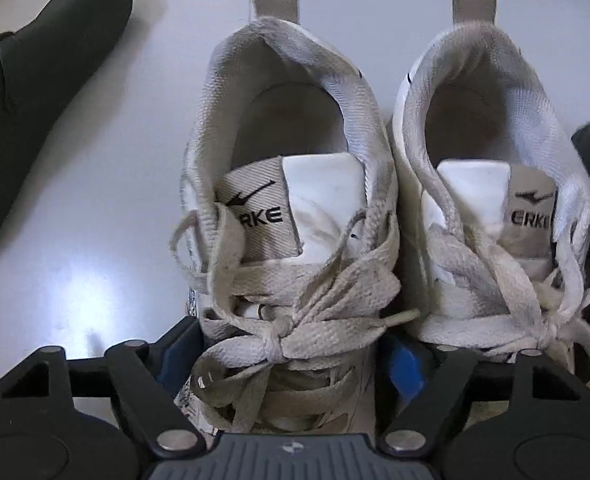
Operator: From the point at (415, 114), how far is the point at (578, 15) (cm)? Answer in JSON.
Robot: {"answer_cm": 31.4}
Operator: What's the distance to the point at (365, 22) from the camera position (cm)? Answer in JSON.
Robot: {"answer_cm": 26.5}
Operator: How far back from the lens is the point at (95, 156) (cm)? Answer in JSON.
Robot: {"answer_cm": 27.3}
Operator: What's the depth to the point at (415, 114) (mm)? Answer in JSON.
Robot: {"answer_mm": 115}
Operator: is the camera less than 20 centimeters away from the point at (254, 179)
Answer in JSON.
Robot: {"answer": true}
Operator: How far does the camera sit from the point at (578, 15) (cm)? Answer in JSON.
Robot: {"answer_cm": 24.5}
